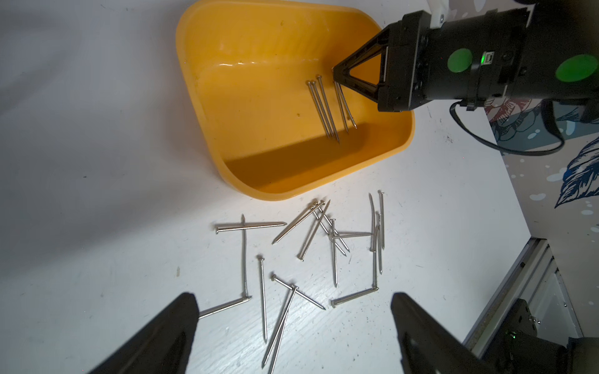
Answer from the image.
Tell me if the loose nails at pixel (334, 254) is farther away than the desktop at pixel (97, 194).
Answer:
Yes
